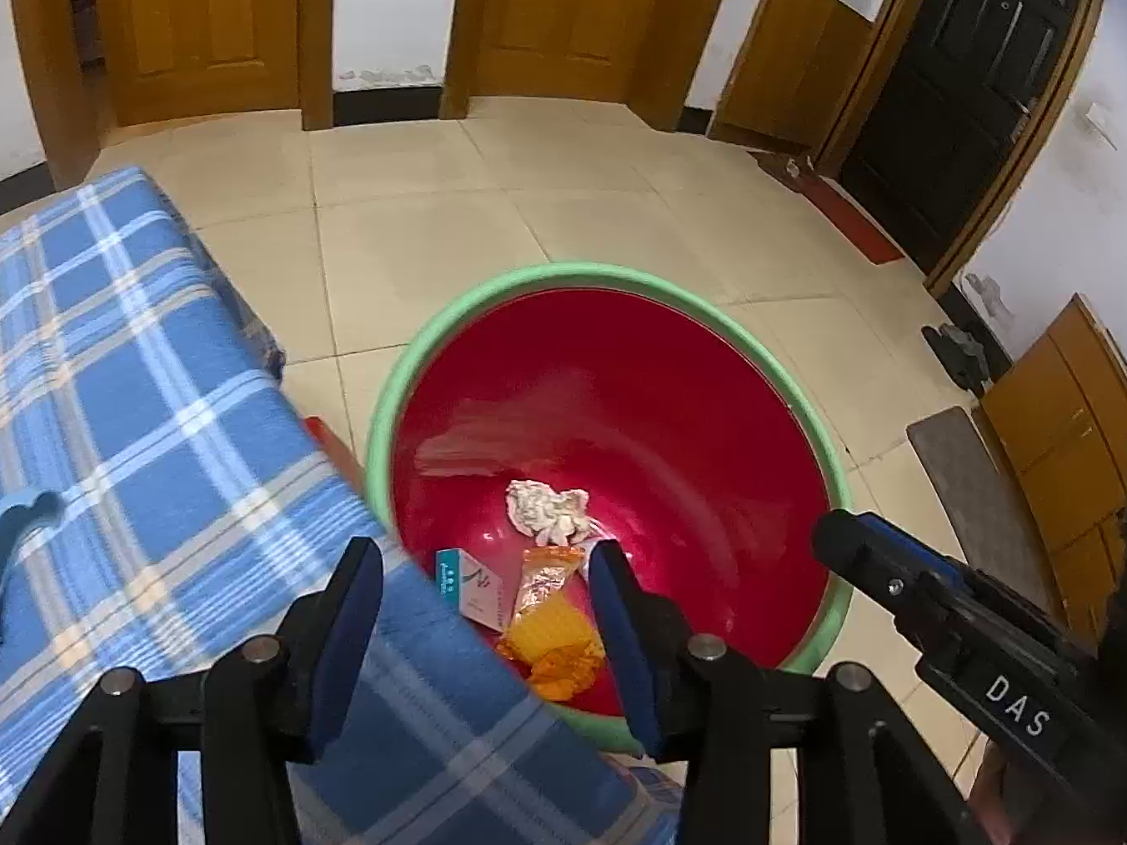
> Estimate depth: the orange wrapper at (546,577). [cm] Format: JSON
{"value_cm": 40.4}
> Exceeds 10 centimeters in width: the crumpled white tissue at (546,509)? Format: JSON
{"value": false}
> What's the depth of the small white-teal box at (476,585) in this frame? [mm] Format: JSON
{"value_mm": 364}
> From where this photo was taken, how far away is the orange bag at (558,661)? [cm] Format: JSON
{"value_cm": 34.7}
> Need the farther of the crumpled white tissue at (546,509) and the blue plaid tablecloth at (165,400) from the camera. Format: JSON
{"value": "crumpled white tissue"}
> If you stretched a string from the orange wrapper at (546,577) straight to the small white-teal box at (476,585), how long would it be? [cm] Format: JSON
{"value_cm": 6.9}
